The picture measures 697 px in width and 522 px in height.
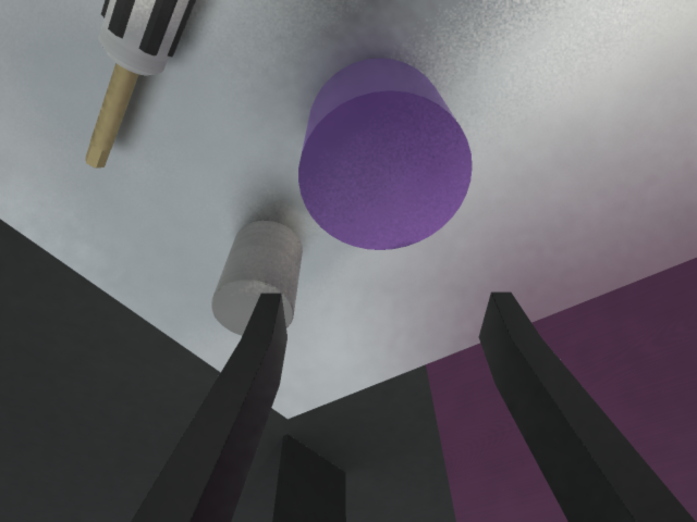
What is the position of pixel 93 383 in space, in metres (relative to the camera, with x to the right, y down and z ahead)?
(-1.154, 0.554, 1.802)

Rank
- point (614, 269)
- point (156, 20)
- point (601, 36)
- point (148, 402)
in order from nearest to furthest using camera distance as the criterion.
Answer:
point (156, 20) < point (601, 36) < point (614, 269) < point (148, 402)

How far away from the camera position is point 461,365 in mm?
674

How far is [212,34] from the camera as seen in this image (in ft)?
0.484

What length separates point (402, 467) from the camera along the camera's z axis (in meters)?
2.330

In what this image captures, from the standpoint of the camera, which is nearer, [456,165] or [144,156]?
[456,165]

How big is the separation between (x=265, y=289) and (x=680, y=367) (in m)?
0.566

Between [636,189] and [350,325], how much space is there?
0.164m

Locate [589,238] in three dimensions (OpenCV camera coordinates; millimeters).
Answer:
(125, -12, 206)

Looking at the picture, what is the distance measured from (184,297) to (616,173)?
0.758 ft

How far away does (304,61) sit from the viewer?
0.504 feet

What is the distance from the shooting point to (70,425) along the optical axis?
202.2cm

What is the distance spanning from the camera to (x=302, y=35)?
0.148m

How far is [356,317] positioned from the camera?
0.241 metres

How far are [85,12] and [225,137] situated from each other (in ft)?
0.204

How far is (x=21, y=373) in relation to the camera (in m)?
1.754

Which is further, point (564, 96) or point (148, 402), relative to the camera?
point (148, 402)
